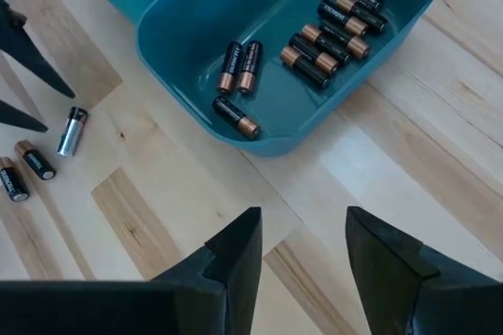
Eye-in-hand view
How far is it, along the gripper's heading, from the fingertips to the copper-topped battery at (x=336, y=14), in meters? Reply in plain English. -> Approximately 0.198 meters.
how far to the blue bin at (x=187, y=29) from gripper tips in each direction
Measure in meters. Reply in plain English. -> Looks like 0.081 meters left, 0.078 meters up and 0.175 meters forward.
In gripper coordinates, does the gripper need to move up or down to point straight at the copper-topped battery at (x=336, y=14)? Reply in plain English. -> In the tool frame, pointing straight at the copper-topped battery at (x=336, y=14) requires the gripper to move up.
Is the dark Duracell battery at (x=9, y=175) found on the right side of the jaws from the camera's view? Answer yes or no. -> No.
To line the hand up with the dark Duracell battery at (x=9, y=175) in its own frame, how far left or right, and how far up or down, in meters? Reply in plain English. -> To center the dark Duracell battery at (x=9, y=175) on the tool axis, the gripper moves 0.266 meters left and 0.050 meters down.
